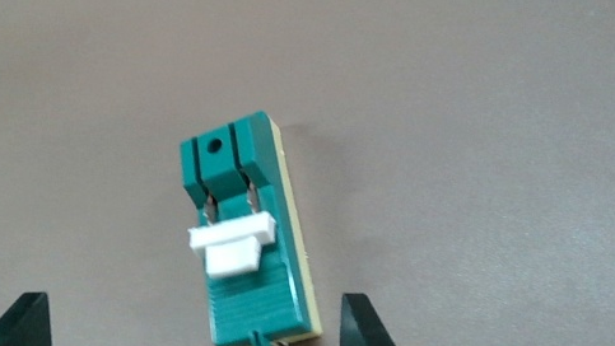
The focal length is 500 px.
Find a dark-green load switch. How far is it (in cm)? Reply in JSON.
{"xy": [248, 243], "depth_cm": 21.9}
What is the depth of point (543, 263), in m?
0.20
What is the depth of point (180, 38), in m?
0.38
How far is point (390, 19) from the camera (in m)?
0.30
